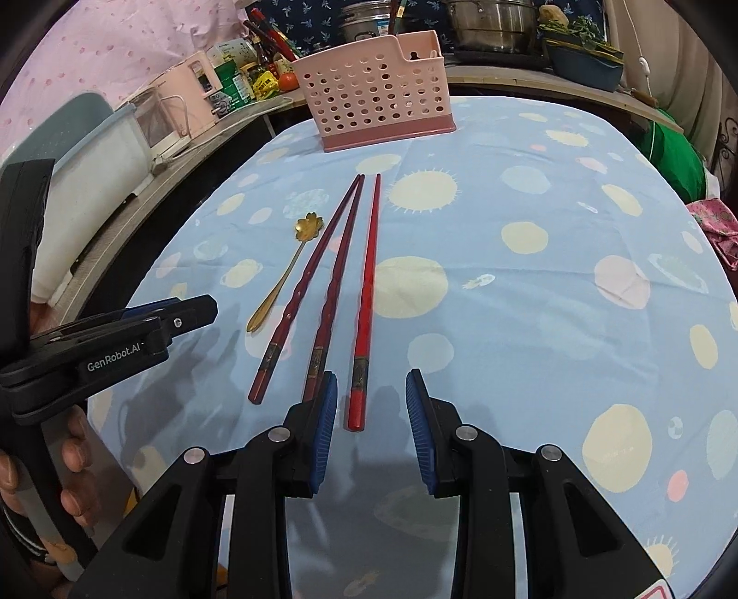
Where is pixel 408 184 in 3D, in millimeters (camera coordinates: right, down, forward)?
(35, -117, 248)

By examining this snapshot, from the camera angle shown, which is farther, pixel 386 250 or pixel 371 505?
pixel 386 250

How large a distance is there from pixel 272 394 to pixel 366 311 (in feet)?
0.25

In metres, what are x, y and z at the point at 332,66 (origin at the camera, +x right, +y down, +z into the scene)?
(-0.046, -0.294, 0.249)

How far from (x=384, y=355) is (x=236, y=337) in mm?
112

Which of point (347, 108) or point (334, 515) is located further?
point (347, 108)

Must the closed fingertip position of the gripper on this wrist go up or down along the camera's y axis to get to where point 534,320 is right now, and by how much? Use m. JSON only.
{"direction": "up", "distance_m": 0.030}

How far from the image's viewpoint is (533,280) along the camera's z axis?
156mm

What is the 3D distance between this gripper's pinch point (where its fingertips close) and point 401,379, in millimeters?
21

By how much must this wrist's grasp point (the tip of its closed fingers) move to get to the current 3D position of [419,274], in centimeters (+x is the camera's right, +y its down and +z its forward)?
(3.1, -5.9, 5.4)

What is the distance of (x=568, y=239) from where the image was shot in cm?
16.6

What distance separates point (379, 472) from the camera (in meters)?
0.12

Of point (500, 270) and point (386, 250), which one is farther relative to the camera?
point (386, 250)

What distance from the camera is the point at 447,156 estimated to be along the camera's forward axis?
264 millimetres

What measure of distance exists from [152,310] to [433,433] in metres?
0.14

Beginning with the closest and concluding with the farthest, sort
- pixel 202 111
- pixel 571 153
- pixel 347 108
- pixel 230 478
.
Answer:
pixel 230 478 → pixel 571 153 → pixel 347 108 → pixel 202 111

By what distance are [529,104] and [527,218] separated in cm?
37.9

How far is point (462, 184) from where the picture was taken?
0.749ft

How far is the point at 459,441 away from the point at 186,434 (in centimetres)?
18.0

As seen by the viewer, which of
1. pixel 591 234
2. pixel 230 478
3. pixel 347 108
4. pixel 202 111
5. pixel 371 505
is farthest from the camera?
pixel 202 111

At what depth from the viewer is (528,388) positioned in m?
0.12

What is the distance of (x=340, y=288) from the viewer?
0.19 metres

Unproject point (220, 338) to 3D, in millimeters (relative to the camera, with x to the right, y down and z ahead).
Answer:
(-115, 22, 196)

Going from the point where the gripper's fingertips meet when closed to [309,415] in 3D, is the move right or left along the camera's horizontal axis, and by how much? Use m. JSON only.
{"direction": "left", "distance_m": 0.022}

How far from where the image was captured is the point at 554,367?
0.406 feet

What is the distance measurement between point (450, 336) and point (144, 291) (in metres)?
0.36

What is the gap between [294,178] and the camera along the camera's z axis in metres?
0.33
